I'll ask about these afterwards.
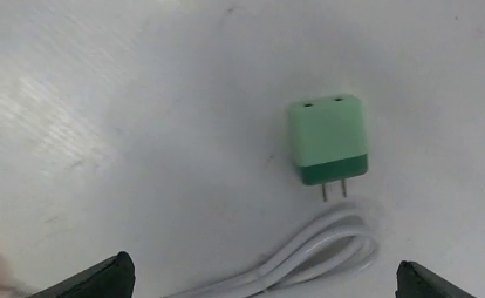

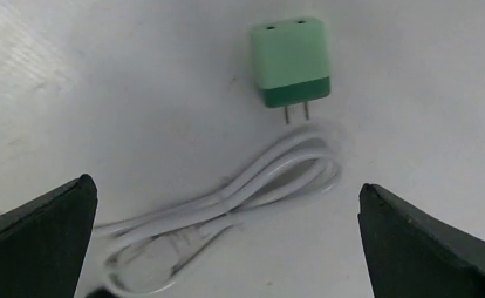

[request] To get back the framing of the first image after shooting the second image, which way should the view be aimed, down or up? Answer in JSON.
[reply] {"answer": "up"}
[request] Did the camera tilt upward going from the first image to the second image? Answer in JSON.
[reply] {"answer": "no"}
